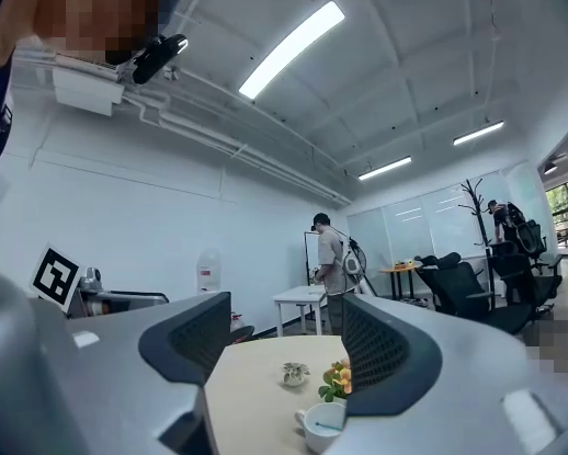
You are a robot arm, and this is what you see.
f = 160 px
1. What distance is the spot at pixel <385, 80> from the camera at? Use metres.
1.794 metres
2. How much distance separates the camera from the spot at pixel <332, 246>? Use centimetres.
176.3 centimetres
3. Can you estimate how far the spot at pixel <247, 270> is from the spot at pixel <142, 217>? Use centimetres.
160.8 centimetres
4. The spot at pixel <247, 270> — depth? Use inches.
98.2 inches
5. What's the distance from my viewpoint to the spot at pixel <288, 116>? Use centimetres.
277.2 centimetres
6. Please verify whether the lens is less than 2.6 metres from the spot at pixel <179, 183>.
Yes
